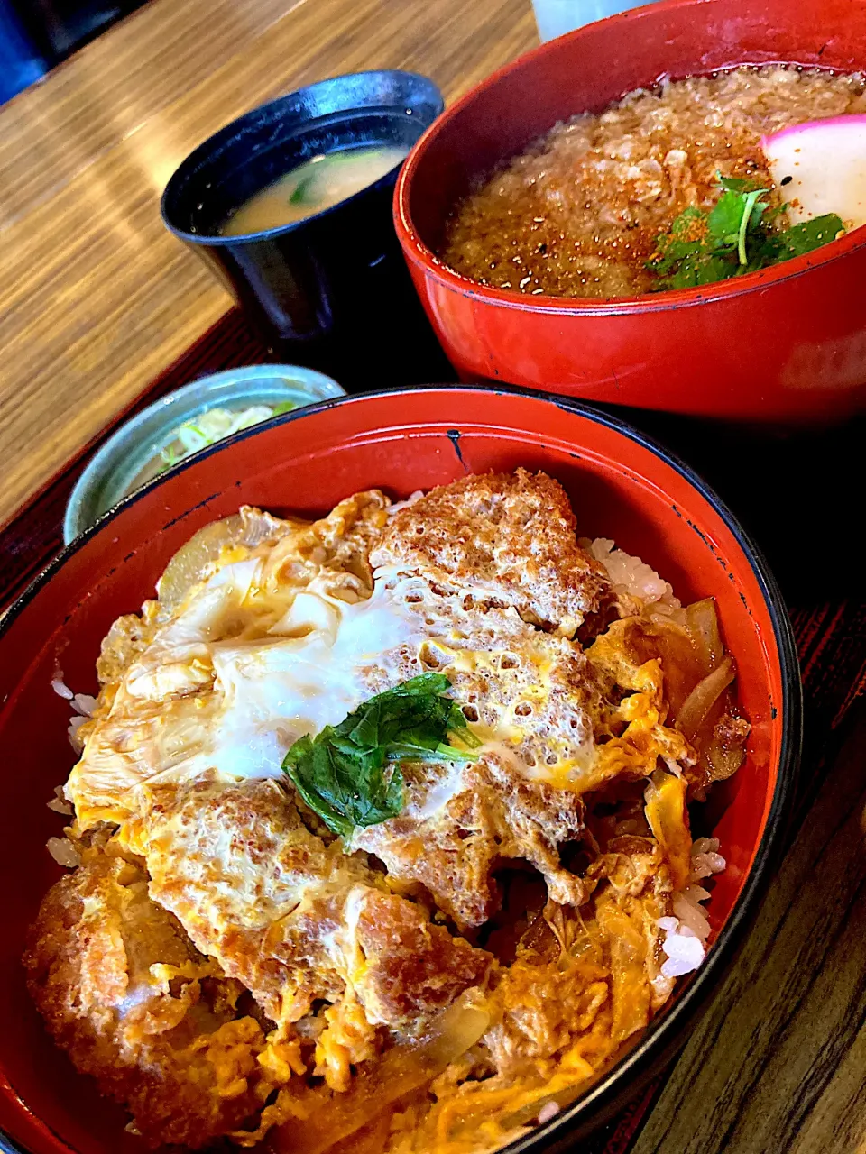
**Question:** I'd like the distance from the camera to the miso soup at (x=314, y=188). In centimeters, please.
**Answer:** ~46.8cm.

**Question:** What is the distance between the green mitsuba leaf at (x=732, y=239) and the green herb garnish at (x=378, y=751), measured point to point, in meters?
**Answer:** ~0.154m.

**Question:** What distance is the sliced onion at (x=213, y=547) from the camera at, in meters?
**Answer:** ~0.382m.

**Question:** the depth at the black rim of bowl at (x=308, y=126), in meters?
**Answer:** ~0.466m.

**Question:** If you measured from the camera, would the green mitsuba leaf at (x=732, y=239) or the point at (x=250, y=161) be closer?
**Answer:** The green mitsuba leaf at (x=732, y=239).

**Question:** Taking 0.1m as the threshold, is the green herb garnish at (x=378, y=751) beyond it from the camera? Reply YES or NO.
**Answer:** YES.

